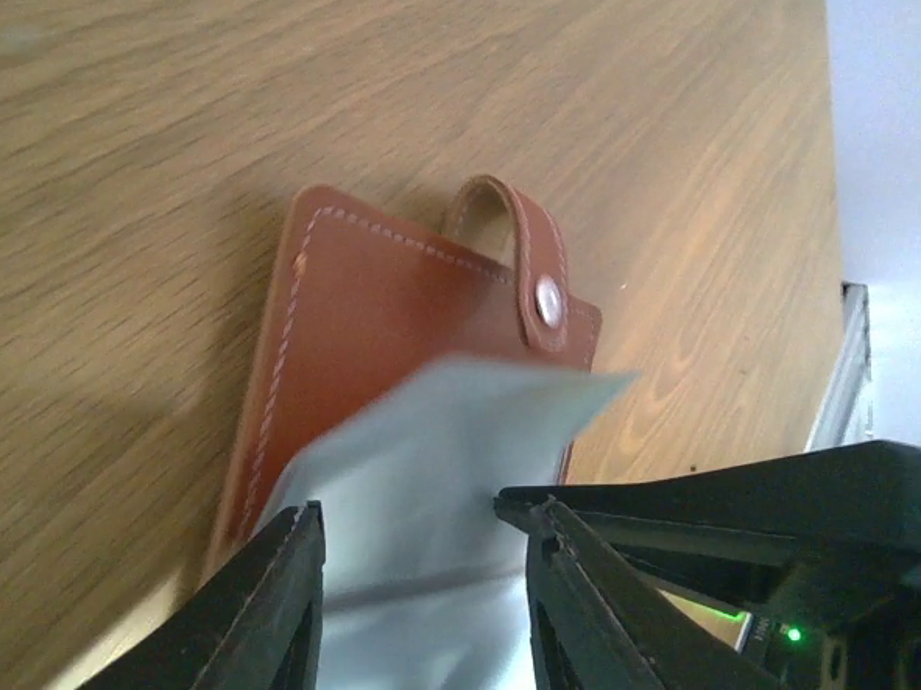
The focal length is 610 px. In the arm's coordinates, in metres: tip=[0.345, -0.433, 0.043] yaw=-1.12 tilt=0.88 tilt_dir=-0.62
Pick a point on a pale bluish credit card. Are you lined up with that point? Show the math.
Pale bluish credit card: pixel (446, 480)
Spot straight below the gripper: (323, 502)
Offset right in the picture ≈ 0.034 m
Offset up in the picture ≈ -0.004 m
Picture right, in the arm's axes = (cos(yaw), sin(yaw)) = (cos(-1.12), sin(-1.12)) = (0.436, -0.900)
Picture up, in the arm's axes = (-sin(yaw), cos(yaw)) = (0.900, 0.436)
Move = offset right * picture right + offset up * picture up = 0.034 * (0.436, -0.900) + (-0.004) * (0.900, 0.436) = (0.011, -0.032) m
New position = tip + move = (0.345, -0.433) + (0.011, -0.032) = (0.356, -0.465) m
Length of the move = sqrt(0.011^2 + (-0.032)^2) = 0.034 m
Lined up (within 0.02 m)? 0.034 >= 0.02, so no
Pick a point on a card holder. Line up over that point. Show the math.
Card holder: pixel (368, 293)
Spot straight below the gripper: (323, 502)
Offset right in the picture ≈ 0.009 m
Offset up in the picture ≈ 0.038 m
Picture right, in the arm's axes = (cos(yaw), sin(yaw)) = (cos(-1.12), sin(-1.12)) = (0.436, -0.900)
Picture up, in the arm's axes = (-sin(yaw), cos(yaw)) = (0.900, 0.436)
Move = offset right * picture right + offset up * picture up = 0.009 * (0.436, -0.900) + 0.038 * (0.900, 0.436) = (0.038, 0.008) m
New position = tip + move = (0.345, -0.433) + (0.038, 0.008) = (0.383, -0.425) m
Length of the move = sqrt(0.038^2 + 0.008^2) = 0.039 m
Lined up already (within 0.02 m)? 0.039 >= 0.02, so no
